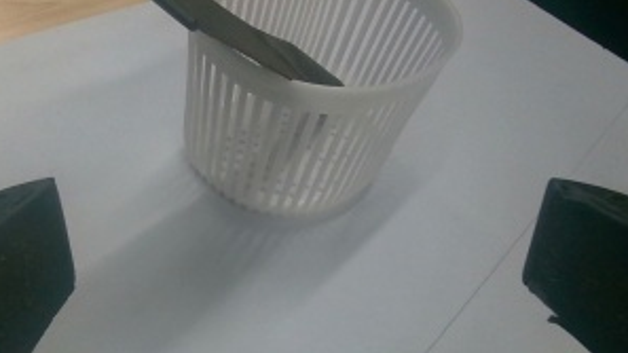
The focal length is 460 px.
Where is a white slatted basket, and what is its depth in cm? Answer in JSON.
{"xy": [288, 140], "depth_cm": 19.5}
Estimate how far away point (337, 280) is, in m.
0.238
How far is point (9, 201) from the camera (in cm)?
7.2
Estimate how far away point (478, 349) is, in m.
0.233
